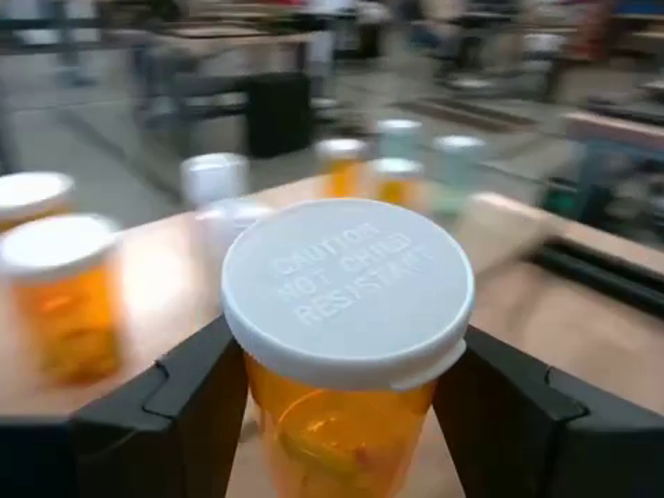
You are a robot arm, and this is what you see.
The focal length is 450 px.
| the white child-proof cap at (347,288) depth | 7.7 cm |
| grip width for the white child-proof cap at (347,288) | 4.3 cm |
